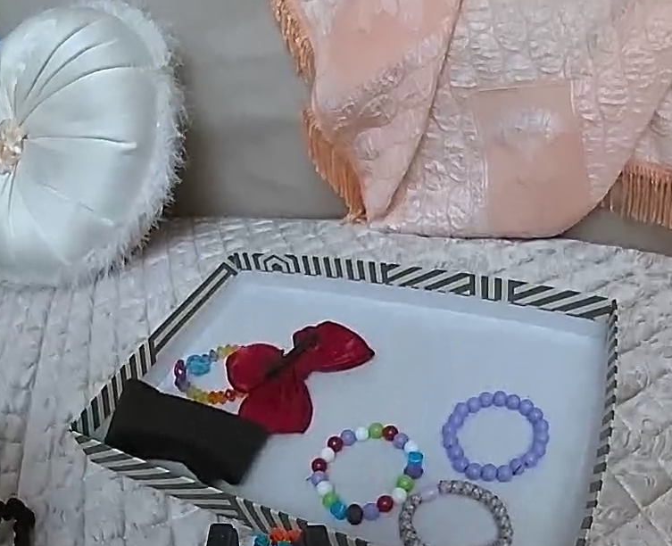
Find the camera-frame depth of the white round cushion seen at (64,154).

55.6 cm.

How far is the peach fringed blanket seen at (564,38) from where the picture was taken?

42.2 cm.

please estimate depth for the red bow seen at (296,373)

Around 37.9 cm.

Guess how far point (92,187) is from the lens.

Roughly 55.7 cm from the viewpoint.

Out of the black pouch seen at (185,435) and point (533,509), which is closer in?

Point (533,509), by the look of it.

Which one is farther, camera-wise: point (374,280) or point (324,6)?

Farther: point (324,6)

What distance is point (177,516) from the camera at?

About 30.5 cm from the camera.

